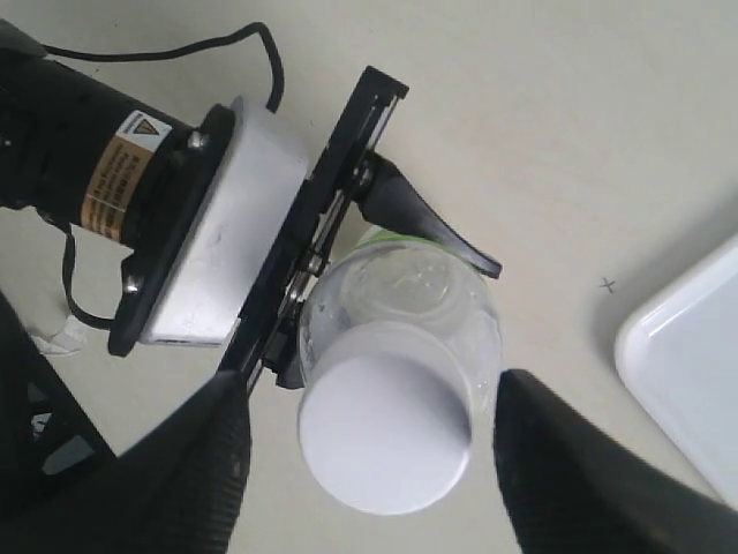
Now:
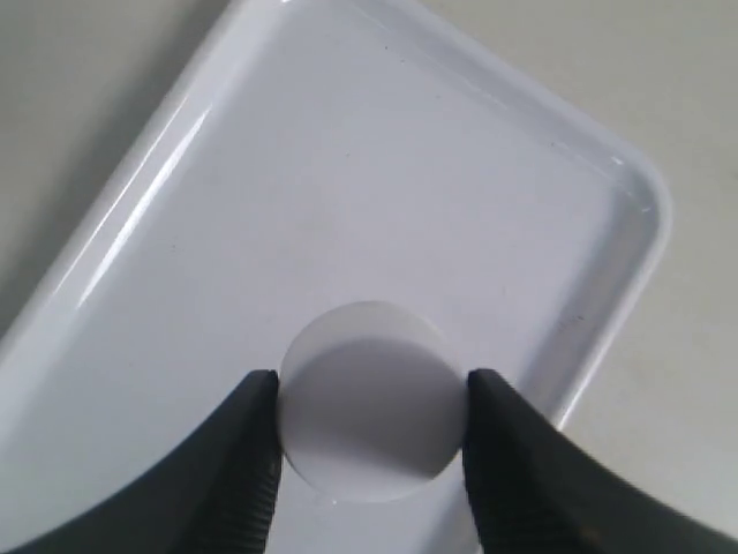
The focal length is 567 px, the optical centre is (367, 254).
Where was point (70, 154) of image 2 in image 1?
out of view
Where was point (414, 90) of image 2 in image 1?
out of view
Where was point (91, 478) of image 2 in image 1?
[714, 377]
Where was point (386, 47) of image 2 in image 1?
out of view
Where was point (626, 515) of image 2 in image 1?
on the gripper
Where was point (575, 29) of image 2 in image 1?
out of view
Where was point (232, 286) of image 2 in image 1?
out of view
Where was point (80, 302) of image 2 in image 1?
out of view
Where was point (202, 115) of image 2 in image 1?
out of view
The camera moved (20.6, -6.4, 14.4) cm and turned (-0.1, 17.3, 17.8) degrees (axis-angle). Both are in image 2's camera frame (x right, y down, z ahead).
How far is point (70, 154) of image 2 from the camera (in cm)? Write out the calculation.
In image 1: out of view, so can't triangulate
Estimated depth ≈ 22.5 cm
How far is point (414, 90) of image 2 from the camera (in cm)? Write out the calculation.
In image 1: out of view, so can't triangulate
Estimated depth ≈ 23.7 cm
